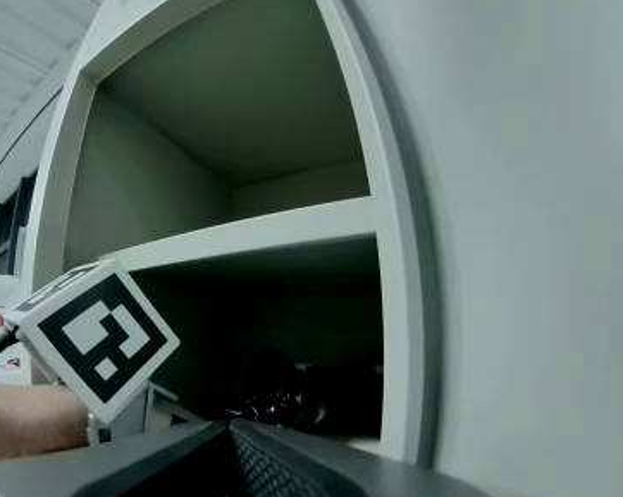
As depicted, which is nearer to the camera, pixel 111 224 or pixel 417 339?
pixel 417 339

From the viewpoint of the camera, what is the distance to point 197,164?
41.9 centimetres

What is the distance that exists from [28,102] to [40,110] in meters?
0.249

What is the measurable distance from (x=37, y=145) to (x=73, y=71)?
2.401m

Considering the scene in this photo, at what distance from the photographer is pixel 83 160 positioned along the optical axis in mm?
194

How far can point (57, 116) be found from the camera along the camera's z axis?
172mm

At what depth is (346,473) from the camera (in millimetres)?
60

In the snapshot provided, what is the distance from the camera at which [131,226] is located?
25.8 centimetres

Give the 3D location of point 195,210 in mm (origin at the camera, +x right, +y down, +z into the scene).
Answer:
(-187, -68, 403)

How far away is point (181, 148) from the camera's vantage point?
0.377 meters

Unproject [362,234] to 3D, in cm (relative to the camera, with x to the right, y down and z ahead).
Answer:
(2.6, -0.7, 14.0)

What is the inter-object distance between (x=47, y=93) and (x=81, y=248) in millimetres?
2141

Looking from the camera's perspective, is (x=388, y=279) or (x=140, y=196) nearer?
(x=388, y=279)

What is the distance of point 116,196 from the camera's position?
23.8 cm

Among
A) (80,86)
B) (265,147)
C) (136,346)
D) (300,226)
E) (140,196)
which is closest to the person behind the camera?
(136,346)

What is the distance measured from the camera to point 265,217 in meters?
0.153

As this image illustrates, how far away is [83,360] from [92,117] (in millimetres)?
268

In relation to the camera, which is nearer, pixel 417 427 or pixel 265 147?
pixel 417 427

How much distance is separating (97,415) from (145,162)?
317 mm

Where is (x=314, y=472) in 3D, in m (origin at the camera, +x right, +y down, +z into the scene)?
(0.005, 0.062, 0.059)

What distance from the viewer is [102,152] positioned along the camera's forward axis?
0.722ft

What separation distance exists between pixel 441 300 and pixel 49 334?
14.8cm

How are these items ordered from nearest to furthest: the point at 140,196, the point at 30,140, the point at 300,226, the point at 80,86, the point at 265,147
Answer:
the point at 300,226 → the point at 80,86 → the point at 140,196 → the point at 265,147 → the point at 30,140
